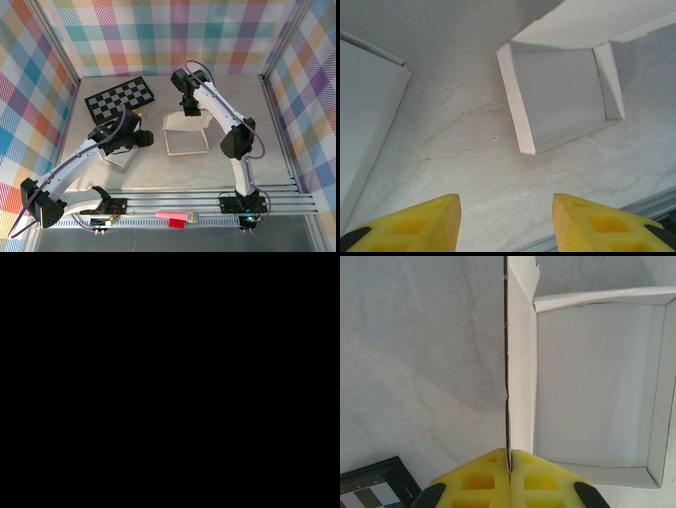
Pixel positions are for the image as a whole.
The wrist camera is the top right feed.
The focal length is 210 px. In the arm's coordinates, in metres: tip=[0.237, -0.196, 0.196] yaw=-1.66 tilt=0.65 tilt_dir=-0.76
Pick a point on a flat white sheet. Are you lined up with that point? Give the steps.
Flat white sheet: pixel (361, 120)
Going straight down, the gripper lands at: (444, 161)
Offset right in the picture ≈ -0.081 m
Offset up in the picture ≈ 0.046 m
Picture right, in the arm's axes = (cos(yaw), sin(yaw)) = (cos(-1.66), sin(-1.66)) = (-0.089, -0.996)
Picture up, in the arm's axes = (-sin(yaw), cos(yaw)) = (0.996, -0.089)
Move = offset right * picture right + offset up * picture up = -0.081 * (-0.089, -0.996) + 0.046 * (0.996, -0.089) = (0.053, 0.077) m
New position = tip + move = (0.237, -0.196) + (0.053, 0.077) = (0.290, -0.119) m
Length of the move = sqrt(0.053^2 + 0.077^2) = 0.093 m
Lined up (within 0.02 m)? 0.093 >= 0.02, so no
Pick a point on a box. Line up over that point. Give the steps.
Box: pixel (557, 94)
Going straight down, the gripper lands at: (444, 161)
Offset right in the picture ≈ 0.159 m
Offset up in the picture ≈ 0.089 m
Picture right, in the arm's axes = (cos(yaw), sin(yaw)) = (cos(-1.66), sin(-1.66)) = (-0.089, -0.996)
Picture up, in the arm's axes = (-sin(yaw), cos(yaw)) = (0.996, -0.089)
Move = offset right * picture right + offset up * picture up = 0.159 * (-0.089, -0.996) + 0.089 * (0.996, -0.089) = (0.074, -0.166) m
New position = tip + move = (0.237, -0.196) + (0.074, -0.166) = (0.311, -0.362) m
Length of the move = sqrt(0.074^2 + (-0.166)^2) = 0.182 m
Lined up already (within 0.02 m)? 0.182 >= 0.02, so no
